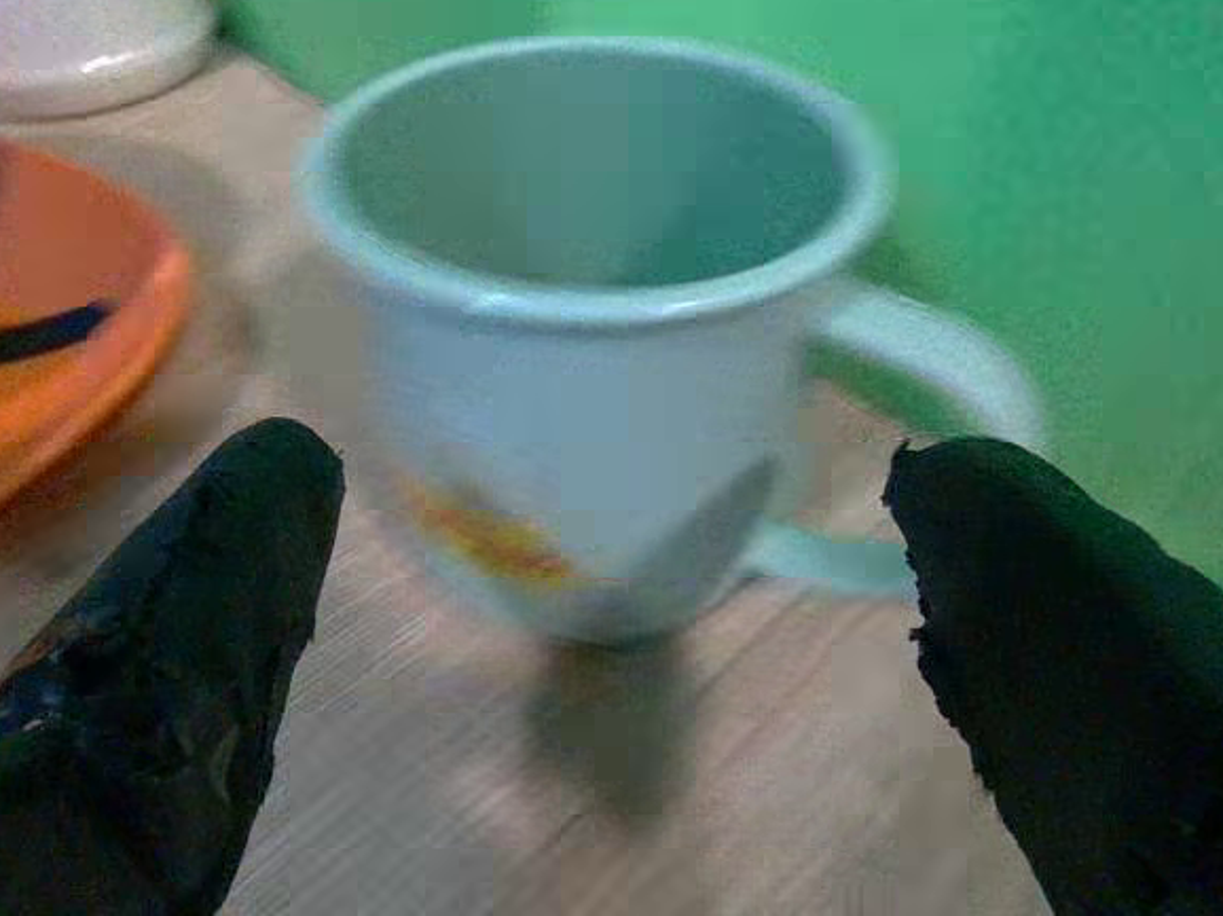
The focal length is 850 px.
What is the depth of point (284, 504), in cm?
8.5
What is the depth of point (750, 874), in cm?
12.9
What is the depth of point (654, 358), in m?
0.11
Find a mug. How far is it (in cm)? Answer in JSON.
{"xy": [595, 324], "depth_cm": 10.7}
